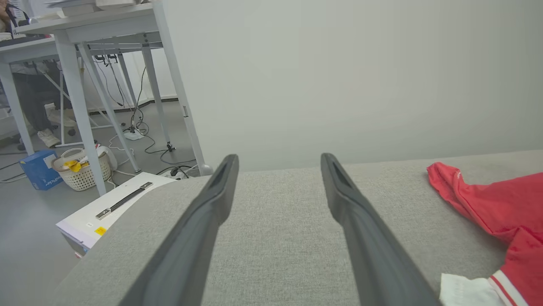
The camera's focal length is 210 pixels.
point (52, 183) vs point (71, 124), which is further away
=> Point (71, 124)
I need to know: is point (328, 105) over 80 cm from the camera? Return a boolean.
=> False
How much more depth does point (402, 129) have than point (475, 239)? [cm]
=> 34.0 cm
